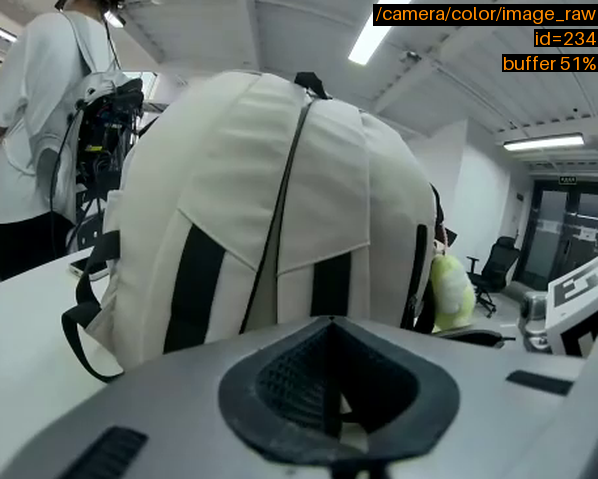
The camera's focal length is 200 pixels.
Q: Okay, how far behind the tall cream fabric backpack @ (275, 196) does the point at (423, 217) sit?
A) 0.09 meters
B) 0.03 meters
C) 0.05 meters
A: B
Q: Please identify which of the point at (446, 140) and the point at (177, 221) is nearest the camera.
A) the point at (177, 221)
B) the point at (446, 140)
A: A
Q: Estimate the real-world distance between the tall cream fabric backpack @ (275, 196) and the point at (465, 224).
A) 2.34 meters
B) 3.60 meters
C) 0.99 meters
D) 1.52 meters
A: B
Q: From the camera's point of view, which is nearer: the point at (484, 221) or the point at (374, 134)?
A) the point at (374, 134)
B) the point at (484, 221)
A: A
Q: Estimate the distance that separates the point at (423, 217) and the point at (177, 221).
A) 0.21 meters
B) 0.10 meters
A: A
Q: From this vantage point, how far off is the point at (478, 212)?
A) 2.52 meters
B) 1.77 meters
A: A
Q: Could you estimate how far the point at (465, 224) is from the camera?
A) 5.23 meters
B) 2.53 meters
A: B
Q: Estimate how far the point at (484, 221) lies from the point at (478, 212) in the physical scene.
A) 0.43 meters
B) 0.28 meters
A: B
